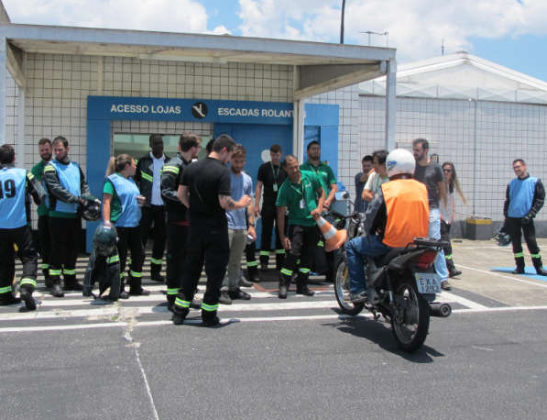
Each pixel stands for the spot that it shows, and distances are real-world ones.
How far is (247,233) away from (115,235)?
1589 millimetres

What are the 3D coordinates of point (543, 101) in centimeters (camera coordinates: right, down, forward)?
(689, -279, 1501)

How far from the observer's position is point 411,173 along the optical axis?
5463 millimetres

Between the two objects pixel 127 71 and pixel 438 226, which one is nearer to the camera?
pixel 438 226

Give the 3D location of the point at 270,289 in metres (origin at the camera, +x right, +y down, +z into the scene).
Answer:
(-0.04, 1.08, 7.91)

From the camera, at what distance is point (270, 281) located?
8.47 meters

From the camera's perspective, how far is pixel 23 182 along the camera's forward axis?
632 cm

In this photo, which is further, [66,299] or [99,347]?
[66,299]

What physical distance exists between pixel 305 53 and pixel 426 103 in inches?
247

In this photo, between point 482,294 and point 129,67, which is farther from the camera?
point 129,67

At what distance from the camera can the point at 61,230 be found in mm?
6923

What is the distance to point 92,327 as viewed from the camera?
18.7ft

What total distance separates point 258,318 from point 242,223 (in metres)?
1.20

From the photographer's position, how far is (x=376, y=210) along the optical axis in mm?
5306

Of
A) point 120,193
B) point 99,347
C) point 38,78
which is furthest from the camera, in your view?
point 38,78

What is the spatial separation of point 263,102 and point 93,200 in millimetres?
5077

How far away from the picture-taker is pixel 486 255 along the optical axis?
11863 mm

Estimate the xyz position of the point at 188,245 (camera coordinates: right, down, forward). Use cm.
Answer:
(-86, 35, 579)

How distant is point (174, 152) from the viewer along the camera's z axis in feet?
36.0

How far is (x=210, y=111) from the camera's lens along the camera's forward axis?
1085 centimetres

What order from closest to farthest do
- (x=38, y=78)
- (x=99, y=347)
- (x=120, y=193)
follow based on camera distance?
(x=99, y=347) → (x=120, y=193) → (x=38, y=78)

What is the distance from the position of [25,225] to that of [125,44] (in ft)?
9.74

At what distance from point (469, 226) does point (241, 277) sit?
26.3ft
